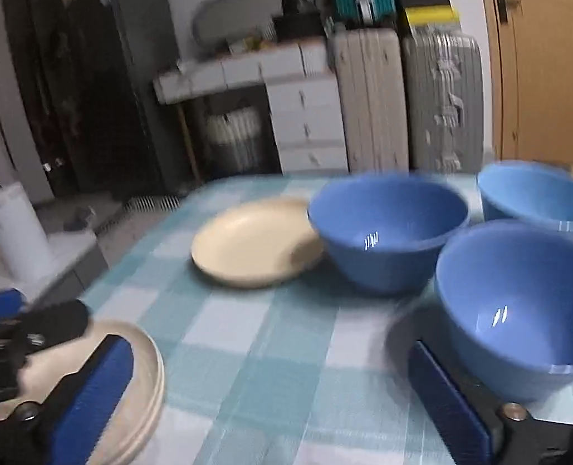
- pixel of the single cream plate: [255, 245]
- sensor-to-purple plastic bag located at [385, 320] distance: Purple plastic bag not found.
